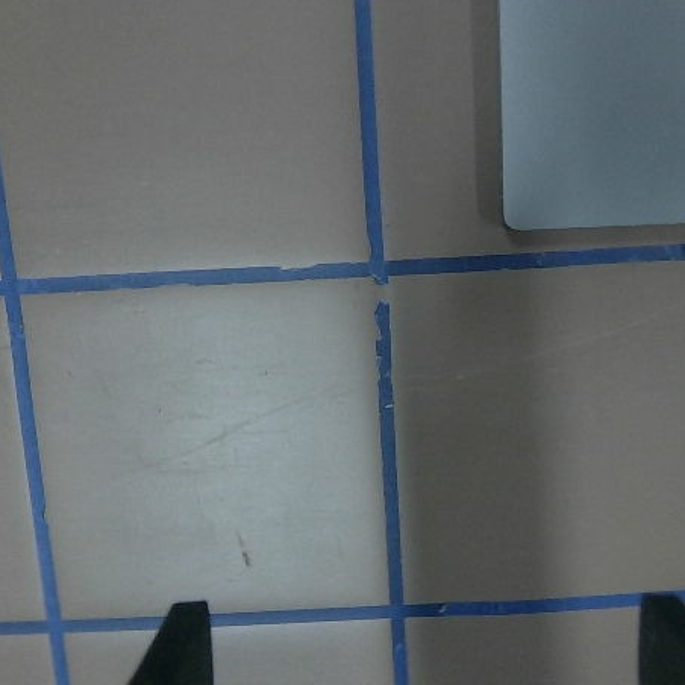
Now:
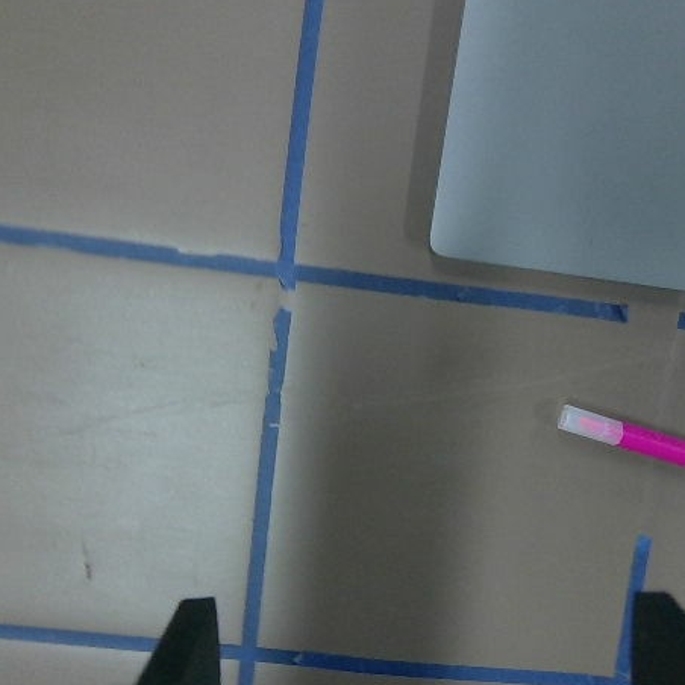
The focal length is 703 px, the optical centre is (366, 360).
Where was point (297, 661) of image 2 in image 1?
[443, 612]
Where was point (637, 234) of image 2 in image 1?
out of view
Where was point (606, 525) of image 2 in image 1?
out of view
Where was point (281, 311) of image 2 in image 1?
[380, 304]
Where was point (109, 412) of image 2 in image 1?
[244, 419]
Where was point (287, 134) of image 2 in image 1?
[359, 146]
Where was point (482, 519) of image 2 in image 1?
[590, 461]
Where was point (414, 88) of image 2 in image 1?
[466, 83]
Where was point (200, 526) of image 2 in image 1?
[338, 506]
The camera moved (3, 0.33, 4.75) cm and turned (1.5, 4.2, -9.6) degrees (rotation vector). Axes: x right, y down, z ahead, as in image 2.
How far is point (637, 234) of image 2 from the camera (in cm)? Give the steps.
Same point in image 1: out of view, so can't triangulate
Estimated depth ≈ 40.9 cm
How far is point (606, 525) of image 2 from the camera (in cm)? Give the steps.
Same point in image 1: out of view, so can't triangulate
Estimated depth ≈ 44.6 cm
